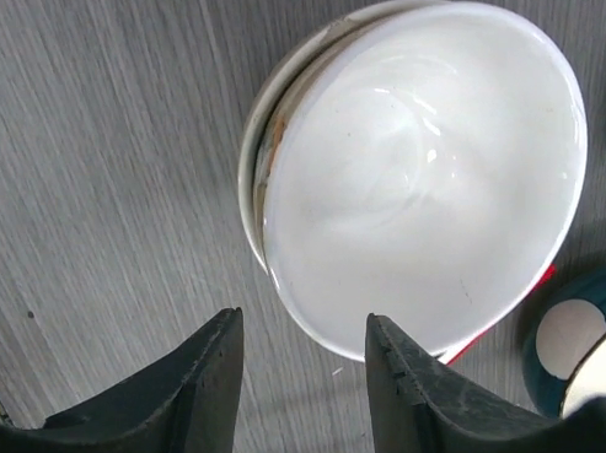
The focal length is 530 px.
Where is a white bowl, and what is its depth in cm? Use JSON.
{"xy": [424, 187], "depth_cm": 22.4}
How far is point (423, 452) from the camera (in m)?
0.069
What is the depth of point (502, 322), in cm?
31.4
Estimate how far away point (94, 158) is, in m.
0.217
